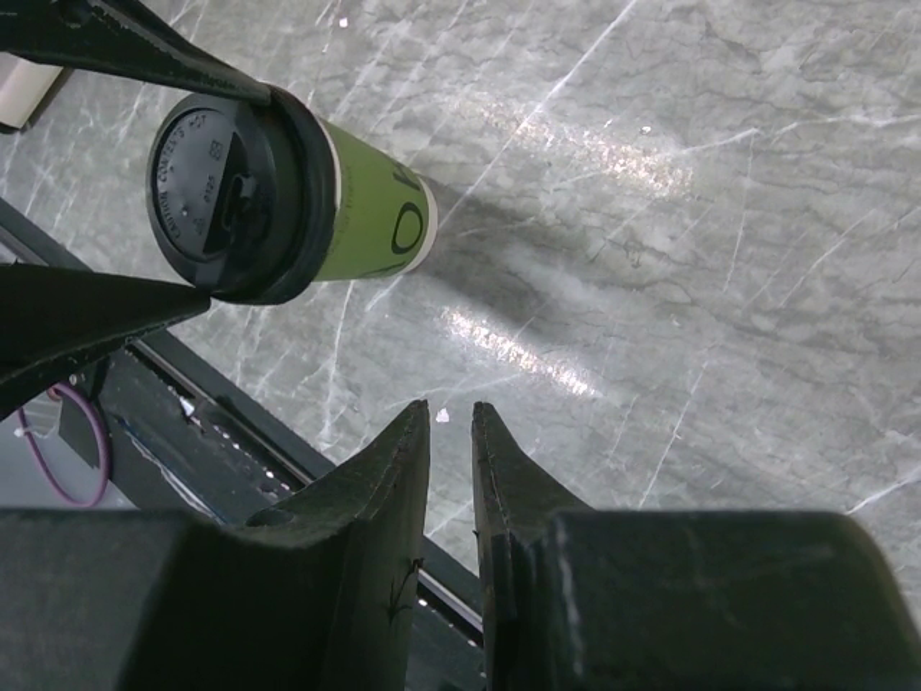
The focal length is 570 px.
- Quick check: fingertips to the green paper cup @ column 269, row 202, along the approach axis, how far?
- 8.5 cm
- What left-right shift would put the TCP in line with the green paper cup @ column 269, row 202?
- left by 6.7 cm
